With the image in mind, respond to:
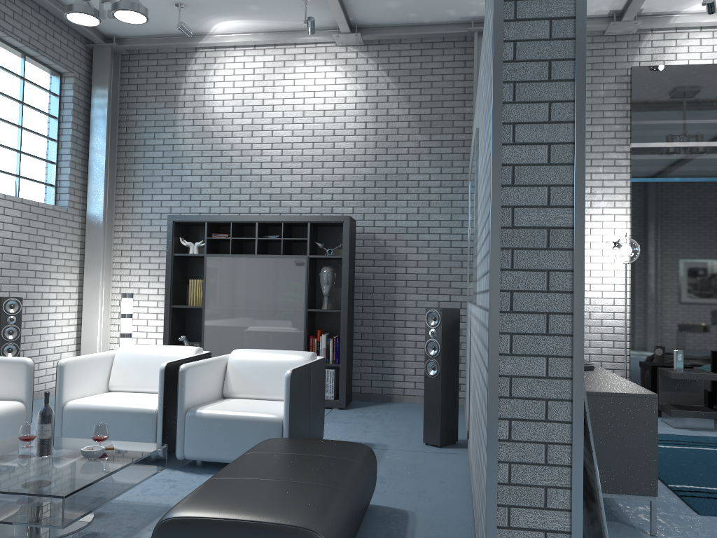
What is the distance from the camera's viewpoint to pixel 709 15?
611 centimetres

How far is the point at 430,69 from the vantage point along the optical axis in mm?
6724

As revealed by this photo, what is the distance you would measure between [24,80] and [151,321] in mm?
2832

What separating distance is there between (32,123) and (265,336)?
330cm

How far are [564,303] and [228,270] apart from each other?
473 centimetres

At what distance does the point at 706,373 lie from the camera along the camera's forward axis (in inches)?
221

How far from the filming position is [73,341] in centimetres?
689

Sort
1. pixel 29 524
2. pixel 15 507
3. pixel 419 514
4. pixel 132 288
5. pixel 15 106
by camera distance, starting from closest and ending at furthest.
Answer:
pixel 29 524, pixel 15 507, pixel 419 514, pixel 15 106, pixel 132 288

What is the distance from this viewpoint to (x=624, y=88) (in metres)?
6.41

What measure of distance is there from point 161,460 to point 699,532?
276cm

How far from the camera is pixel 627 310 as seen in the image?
630 centimetres

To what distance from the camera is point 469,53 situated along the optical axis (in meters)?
6.67

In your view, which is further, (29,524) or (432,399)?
(432,399)

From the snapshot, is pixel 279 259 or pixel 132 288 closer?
pixel 279 259

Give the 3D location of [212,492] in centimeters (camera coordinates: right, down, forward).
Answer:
(-58, 88, 245)

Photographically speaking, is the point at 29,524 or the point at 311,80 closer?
the point at 29,524

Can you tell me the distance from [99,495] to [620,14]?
619 centimetres

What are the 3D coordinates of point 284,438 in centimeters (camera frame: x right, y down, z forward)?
(-40, 93, 338)

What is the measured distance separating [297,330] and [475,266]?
3.02m

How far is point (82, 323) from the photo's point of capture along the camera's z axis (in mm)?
6872

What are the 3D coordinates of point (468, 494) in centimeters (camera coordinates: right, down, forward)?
(63, 130, 357)

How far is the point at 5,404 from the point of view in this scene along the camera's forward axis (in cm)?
398

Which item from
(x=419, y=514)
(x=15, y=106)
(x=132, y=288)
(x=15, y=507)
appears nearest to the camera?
(x=15, y=507)
